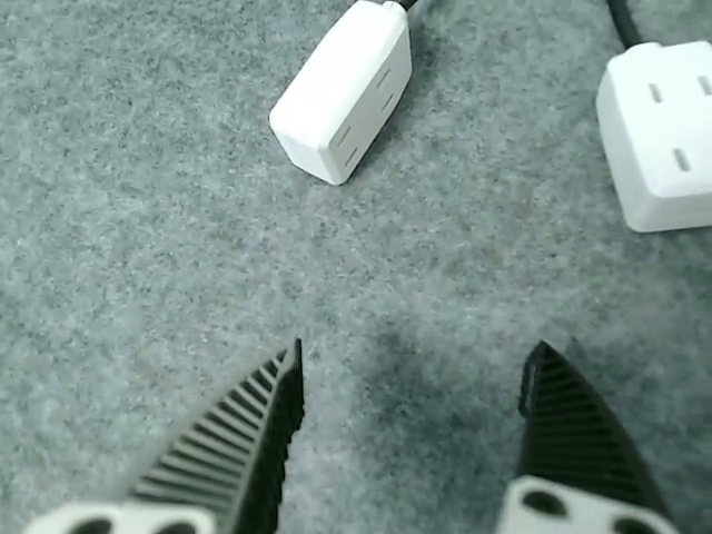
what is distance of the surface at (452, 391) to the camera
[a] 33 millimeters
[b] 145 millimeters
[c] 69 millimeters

b

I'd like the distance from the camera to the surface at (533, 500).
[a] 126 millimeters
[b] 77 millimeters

b

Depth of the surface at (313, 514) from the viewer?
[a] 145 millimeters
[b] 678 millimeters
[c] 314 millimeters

a

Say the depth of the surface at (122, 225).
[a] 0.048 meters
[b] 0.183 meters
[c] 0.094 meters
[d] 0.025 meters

b

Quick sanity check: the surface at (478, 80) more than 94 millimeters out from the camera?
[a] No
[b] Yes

b

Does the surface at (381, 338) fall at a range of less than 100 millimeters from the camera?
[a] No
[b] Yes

a

